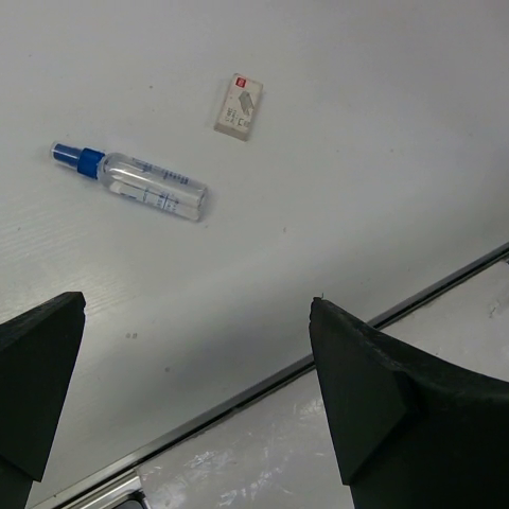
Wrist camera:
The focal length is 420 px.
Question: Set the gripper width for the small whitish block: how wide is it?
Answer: approximately 29 millimeters

